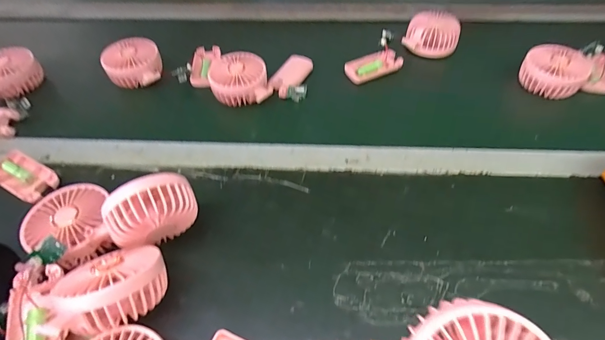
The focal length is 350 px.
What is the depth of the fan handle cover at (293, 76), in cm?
56.6
